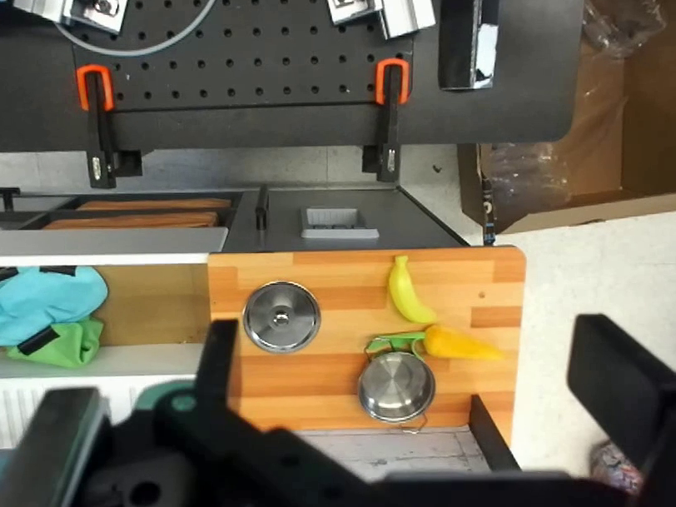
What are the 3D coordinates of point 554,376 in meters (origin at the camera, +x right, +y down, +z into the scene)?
(0.489, 0.280, 1.406)

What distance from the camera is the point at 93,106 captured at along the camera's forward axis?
0.524m

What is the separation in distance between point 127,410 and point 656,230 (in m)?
1.127

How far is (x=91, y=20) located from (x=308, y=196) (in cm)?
63.6

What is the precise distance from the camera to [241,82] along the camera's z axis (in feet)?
1.782

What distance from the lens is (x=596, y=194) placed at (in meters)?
1.255

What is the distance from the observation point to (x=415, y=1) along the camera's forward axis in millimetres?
501

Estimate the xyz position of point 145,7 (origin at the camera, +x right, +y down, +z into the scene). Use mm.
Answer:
(-166, -210, 522)

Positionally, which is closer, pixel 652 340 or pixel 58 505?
pixel 58 505

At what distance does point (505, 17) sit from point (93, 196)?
90.0 cm

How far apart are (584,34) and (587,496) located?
1234 mm

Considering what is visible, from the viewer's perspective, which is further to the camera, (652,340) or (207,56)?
(652,340)

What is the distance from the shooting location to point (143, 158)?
1232mm

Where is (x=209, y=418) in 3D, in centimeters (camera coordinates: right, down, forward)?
(-2.3, 2.9, 10.5)

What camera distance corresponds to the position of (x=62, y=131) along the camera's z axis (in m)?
0.561

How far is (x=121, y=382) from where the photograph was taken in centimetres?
77.8

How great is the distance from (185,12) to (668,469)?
52.6 cm

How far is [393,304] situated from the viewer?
735 millimetres

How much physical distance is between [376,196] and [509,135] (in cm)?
55.7

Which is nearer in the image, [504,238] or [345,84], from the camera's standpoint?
[345,84]

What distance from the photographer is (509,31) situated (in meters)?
0.559

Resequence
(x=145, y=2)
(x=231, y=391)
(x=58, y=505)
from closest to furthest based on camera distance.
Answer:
(x=58, y=505), (x=231, y=391), (x=145, y=2)

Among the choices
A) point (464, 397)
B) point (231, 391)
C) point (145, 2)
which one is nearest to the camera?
point (231, 391)
